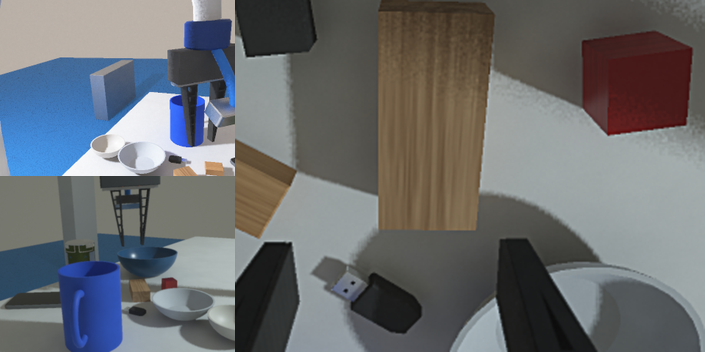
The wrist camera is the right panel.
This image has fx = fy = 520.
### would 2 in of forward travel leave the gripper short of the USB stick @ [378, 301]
yes

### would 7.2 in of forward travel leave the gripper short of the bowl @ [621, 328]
no

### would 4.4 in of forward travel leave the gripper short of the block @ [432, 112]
no

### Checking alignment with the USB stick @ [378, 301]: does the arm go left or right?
left

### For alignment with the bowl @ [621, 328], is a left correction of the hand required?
no

